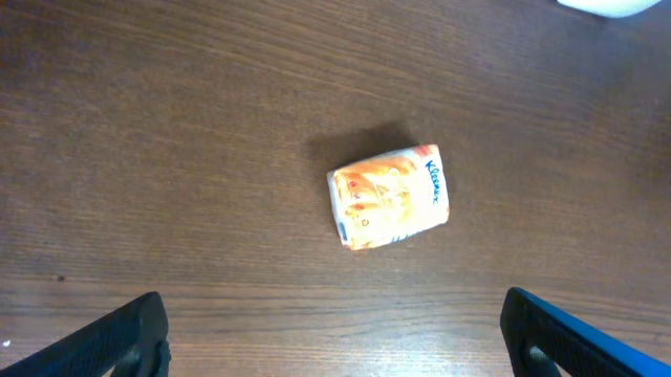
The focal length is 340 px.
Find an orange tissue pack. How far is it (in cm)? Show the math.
Position in the image: (390, 202)
Edge pixels: (333, 213), (445, 181)
Span in the image = sqrt((445 - 333)**2 + (213 - 181)**2) = 116 px
Real span ~ 7.7 cm
Depth = focal length * real span / span in the image = 340 * 7.7 / 116 = 22.6 cm
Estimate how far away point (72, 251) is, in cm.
19.3
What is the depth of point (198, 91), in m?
0.210
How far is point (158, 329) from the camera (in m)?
0.092
